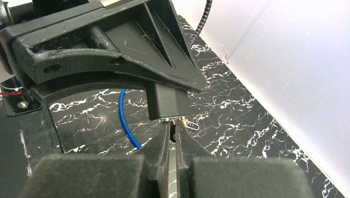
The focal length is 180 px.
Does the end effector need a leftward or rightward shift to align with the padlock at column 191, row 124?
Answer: right
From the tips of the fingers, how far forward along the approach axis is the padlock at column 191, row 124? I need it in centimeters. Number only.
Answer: 23.1
